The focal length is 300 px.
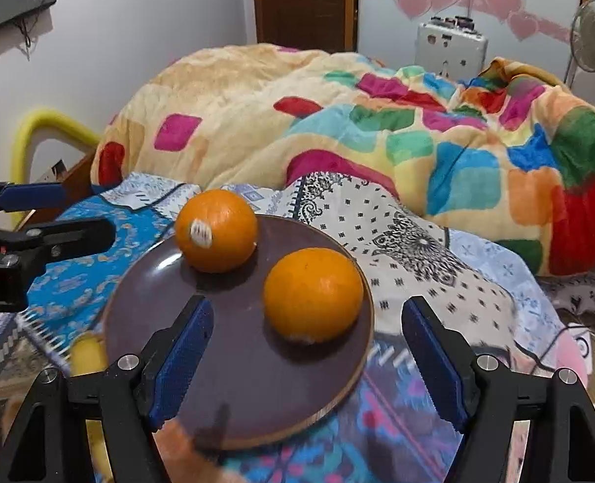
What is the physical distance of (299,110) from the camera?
0.521 metres

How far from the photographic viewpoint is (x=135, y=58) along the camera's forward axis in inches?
48.35

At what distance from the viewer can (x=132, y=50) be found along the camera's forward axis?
118.9 cm

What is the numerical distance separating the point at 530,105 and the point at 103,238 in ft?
2.451

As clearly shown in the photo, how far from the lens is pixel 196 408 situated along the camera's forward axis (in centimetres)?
15.6

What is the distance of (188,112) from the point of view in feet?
1.727

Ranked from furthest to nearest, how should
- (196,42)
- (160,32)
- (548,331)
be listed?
(196,42) > (160,32) > (548,331)

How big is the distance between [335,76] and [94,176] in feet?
2.110

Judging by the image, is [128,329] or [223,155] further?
[223,155]

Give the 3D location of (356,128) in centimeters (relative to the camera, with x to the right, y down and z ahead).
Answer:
(9.9, -19.0, 48.1)

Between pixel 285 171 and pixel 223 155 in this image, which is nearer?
pixel 285 171

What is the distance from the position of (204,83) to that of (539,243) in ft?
2.264

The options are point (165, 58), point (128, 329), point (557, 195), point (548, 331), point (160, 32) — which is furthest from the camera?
point (165, 58)

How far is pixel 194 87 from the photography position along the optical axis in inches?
22.38

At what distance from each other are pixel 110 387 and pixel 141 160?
0.572 metres

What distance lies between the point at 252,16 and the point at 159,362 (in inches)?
111.27

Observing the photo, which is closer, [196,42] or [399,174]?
[399,174]

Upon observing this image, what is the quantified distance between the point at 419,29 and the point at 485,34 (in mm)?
514

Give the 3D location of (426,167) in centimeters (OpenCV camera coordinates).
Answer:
(18.4, -10.5, 39.7)

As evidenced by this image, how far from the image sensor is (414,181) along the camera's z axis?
0.392m

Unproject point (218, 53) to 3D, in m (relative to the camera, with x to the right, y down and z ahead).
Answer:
(-0.210, -0.487, 0.667)

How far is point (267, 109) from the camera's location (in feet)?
1.638

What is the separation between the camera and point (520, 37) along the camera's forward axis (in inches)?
43.78
